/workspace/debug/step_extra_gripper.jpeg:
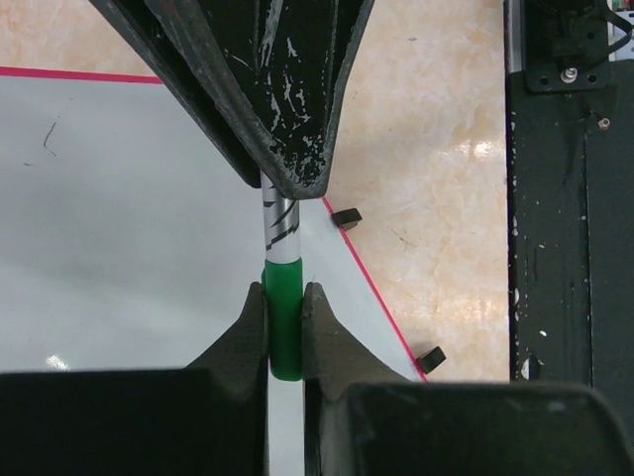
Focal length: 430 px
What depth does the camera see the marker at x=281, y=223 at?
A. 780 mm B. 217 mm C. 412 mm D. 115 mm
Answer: D
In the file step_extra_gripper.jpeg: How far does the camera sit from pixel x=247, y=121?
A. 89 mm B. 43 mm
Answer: A
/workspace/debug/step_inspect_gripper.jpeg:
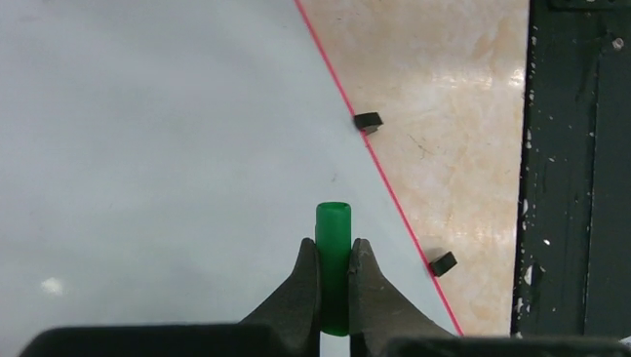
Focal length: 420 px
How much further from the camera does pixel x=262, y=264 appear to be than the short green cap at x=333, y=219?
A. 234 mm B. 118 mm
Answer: B
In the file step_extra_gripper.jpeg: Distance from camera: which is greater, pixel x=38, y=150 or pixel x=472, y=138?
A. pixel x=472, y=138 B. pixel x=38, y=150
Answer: A
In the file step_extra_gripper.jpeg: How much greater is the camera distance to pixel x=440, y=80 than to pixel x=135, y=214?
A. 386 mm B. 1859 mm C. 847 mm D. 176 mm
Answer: D
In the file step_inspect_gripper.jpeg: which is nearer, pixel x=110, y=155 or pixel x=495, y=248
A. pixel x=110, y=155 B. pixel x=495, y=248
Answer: A
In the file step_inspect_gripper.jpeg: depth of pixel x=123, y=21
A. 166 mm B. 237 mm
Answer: B
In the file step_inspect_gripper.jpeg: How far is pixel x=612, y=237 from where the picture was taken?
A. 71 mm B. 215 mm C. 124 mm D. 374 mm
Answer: D
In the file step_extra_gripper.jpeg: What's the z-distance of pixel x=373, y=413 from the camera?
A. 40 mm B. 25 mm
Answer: A
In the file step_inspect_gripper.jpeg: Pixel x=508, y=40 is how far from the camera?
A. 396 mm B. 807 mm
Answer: A
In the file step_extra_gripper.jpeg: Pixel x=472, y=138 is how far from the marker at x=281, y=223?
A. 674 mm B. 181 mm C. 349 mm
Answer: C
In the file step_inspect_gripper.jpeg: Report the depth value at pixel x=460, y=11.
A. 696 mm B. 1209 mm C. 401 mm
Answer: C
